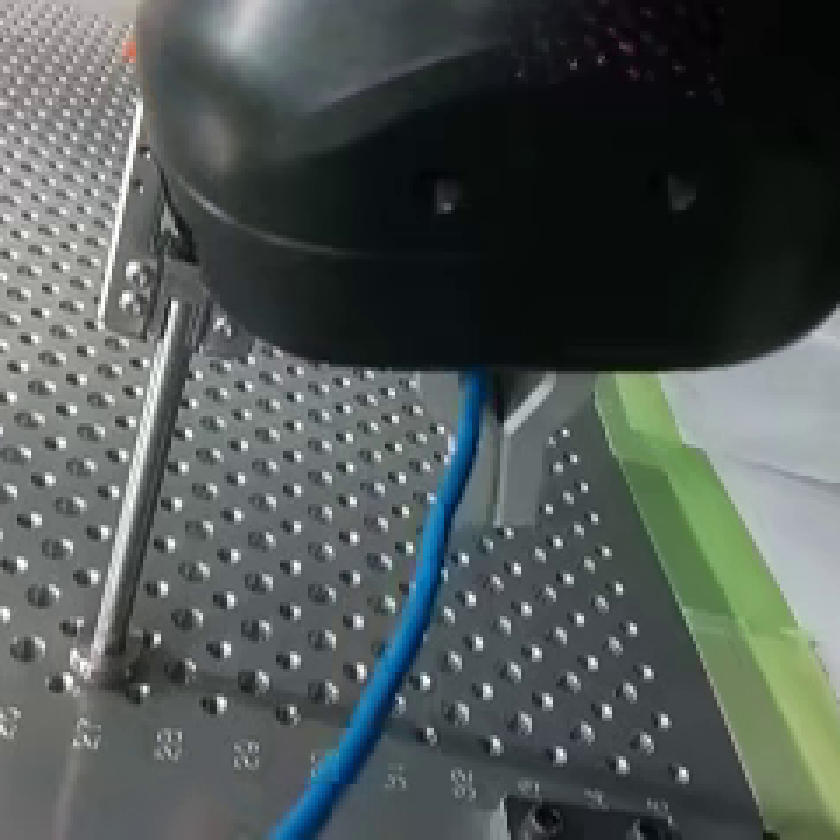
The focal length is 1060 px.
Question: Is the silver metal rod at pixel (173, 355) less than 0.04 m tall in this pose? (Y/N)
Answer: N

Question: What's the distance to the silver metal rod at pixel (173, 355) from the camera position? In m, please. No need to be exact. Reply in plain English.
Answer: 0.23 m from the camera.

